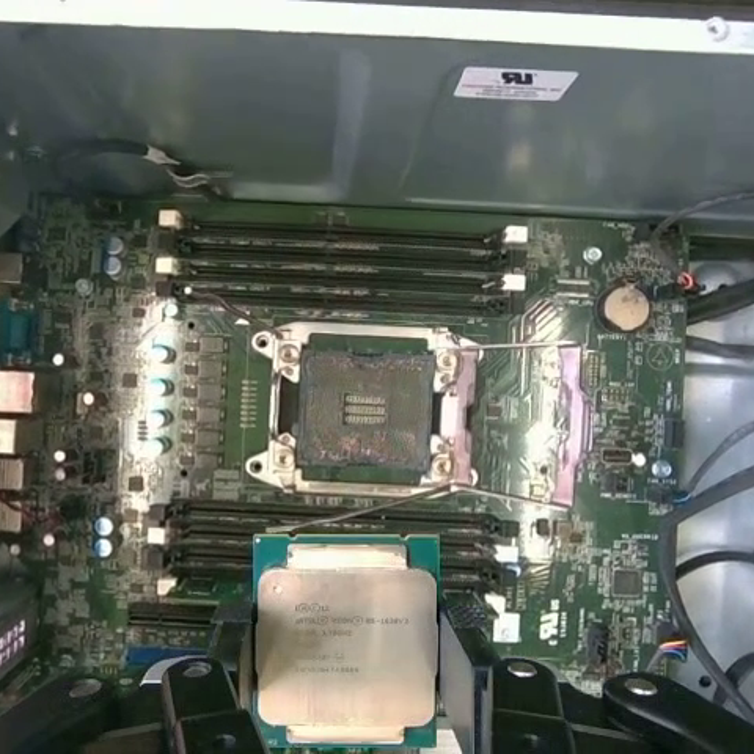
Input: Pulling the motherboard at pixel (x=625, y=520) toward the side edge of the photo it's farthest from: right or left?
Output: left
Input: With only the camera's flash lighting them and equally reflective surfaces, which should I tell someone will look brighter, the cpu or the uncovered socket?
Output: the cpu
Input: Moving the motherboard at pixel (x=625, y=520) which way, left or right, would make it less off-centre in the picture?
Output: left
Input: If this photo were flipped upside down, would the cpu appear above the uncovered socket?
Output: yes
